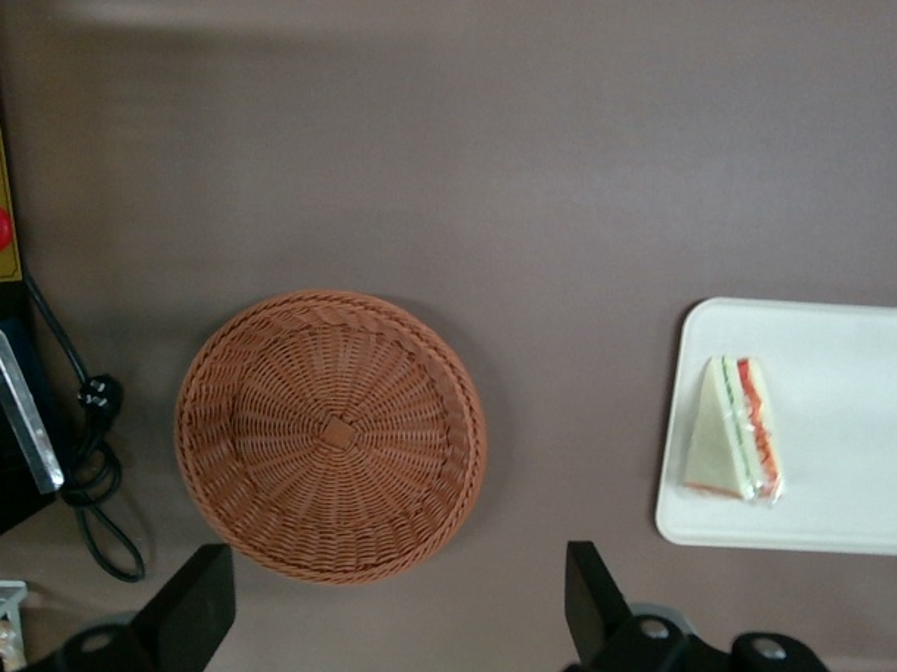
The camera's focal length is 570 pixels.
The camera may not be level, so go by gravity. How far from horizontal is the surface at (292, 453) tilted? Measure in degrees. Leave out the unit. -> 1
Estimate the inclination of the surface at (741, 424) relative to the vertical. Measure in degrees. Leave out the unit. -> 42
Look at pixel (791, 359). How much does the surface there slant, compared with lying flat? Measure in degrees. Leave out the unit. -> 0
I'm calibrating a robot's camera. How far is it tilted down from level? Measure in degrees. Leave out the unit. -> 80
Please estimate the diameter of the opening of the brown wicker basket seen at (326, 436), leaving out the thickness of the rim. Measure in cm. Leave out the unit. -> 27.4
